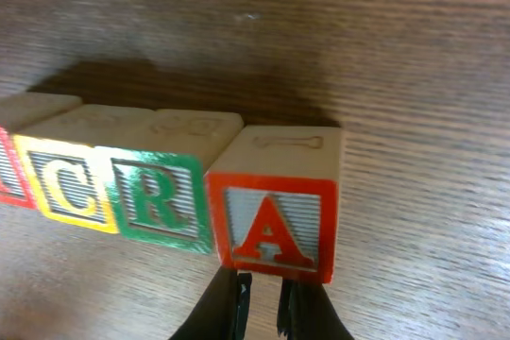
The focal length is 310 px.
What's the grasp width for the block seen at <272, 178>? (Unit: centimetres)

2.9

